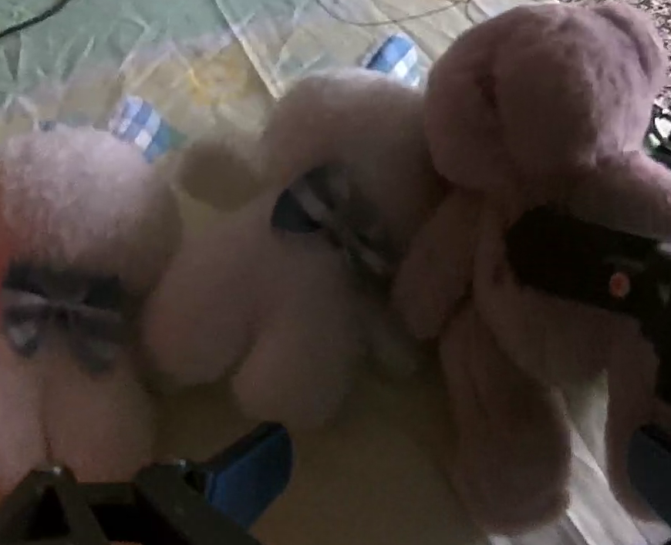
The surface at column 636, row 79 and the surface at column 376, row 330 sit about 4 inches from each other.
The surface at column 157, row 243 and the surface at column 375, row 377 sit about 3 inches from each other.
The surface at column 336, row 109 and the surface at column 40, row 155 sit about 3 inches from each other.
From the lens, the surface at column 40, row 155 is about 6 inches away.
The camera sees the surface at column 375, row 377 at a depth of 8 inches.
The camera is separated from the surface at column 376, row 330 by 7 inches.
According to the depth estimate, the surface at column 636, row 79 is 5 inches from the camera.
